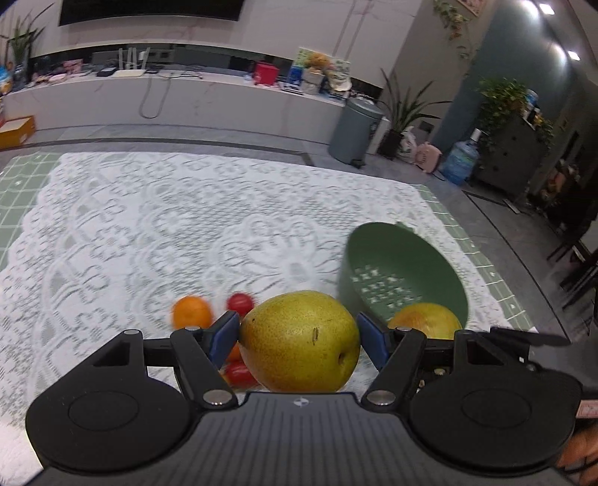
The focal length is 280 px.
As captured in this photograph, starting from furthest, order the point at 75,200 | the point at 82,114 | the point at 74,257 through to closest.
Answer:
1. the point at 82,114
2. the point at 75,200
3. the point at 74,257

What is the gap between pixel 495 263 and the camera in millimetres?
1550

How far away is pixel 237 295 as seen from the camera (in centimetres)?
31.2

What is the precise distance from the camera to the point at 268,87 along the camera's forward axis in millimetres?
1520

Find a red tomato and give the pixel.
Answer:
(240, 304)

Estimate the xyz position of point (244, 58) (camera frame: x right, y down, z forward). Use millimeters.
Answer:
(-381, -1296, 1548)

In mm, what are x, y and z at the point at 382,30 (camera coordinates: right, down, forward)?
(599, -1602, 1507)

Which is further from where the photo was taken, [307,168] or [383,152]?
[383,152]

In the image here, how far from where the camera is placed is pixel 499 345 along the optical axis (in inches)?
6.80

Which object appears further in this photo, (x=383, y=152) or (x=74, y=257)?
(x=383, y=152)

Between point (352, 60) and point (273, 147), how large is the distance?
94.1cm

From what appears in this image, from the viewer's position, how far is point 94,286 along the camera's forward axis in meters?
0.274

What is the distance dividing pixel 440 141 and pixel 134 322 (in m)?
2.859

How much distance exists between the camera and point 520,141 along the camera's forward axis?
216.7 cm

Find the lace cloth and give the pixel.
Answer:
(150, 239)

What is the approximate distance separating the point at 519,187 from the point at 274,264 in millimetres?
3799

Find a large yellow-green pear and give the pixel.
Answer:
(299, 341)

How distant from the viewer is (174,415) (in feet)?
0.164

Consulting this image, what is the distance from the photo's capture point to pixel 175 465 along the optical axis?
0.119 ft

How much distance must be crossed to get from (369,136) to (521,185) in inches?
104.93
